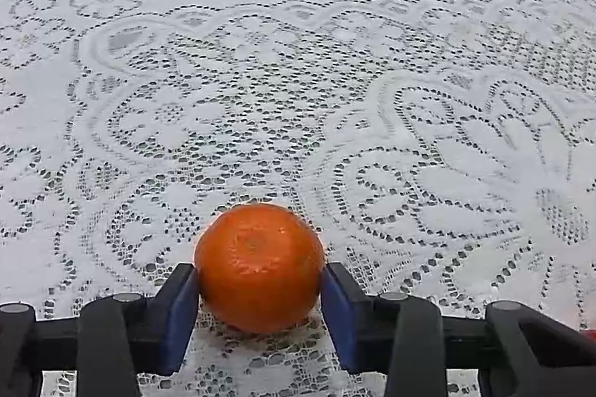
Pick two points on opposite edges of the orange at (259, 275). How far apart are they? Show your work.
Physical size ≈ 4.2 cm
Endpoints: (259, 203), (259, 333)
Size in the image = 333 - 203 = 130 px
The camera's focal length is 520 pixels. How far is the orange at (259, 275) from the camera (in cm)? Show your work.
Depth = focal length × physical size / size in the image = 520 × 4.2 / 130 = 16.8 cm
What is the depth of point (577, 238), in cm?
21.0
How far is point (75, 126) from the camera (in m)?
0.253
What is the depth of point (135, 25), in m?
0.331
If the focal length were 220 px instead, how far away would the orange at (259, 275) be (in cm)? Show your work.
Depth = focal length × physical size / size in the image = 220 × 4.2 / 130 = 7.1 cm
